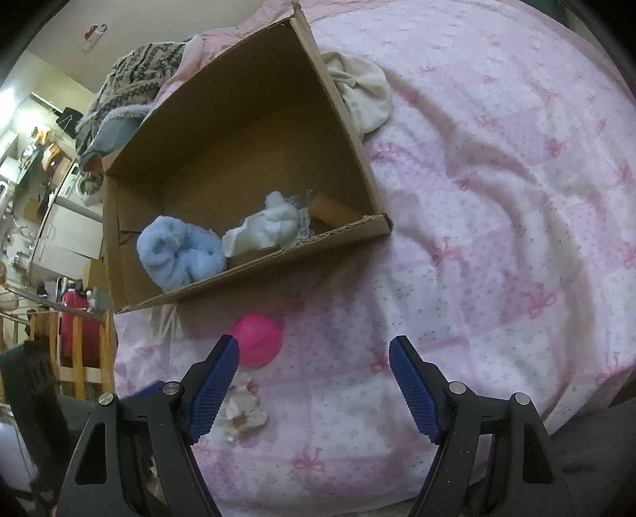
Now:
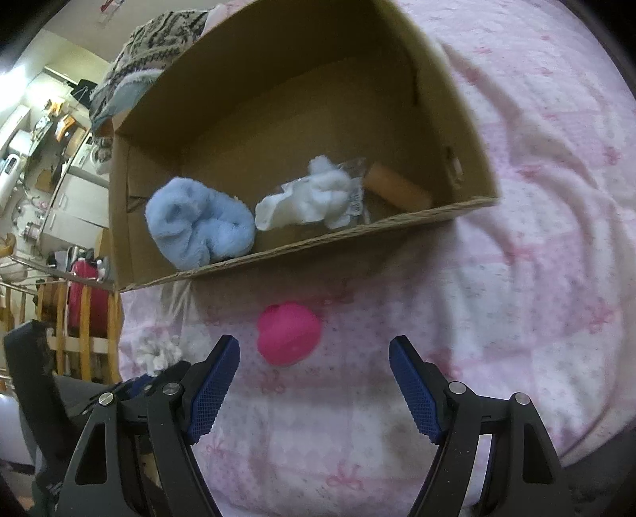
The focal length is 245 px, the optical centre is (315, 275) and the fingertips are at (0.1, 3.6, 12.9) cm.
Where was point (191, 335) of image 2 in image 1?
[179, 351]
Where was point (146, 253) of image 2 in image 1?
[137, 279]
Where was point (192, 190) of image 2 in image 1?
[173, 226]
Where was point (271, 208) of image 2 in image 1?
[233, 239]
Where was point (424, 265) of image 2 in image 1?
[359, 275]
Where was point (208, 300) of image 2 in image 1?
[191, 319]
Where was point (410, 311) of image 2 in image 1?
[349, 314]
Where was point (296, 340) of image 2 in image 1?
[261, 347]
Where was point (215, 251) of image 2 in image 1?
[194, 275]
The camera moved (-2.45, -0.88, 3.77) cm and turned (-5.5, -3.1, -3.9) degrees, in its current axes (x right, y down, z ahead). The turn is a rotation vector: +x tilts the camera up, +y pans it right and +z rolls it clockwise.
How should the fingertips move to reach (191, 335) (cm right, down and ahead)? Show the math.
Same point in image 1: (179, 351)
Lens distortion: too large to triangulate
Estimated depth ≈ 23.3 cm
Right of the camera ≈ -13.3 cm
Down from the camera ≈ 6.4 cm
From the fingertips = (right, down, depth) − fingertips = (-13.3, 6.4, 23.3) − (0.1, 3.6, 12.9) = (-13.4, 2.8, 10.4) cm
Between the fingers? no
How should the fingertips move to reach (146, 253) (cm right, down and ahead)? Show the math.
Same point in image 1: (137, 279)
Lens distortion: too large to triangulate
Estimated depth ≈ 21.4 cm
Right of the camera ≈ -18.0 cm
Down from the camera ≈ -2.4 cm
From the fingertips = (right, down, depth) − fingertips = (-18.0, -2.4, 21.4) − (0.1, 3.6, 12.9) = (-18.1, -6.0, 8.5) cm
Between the fingers? no
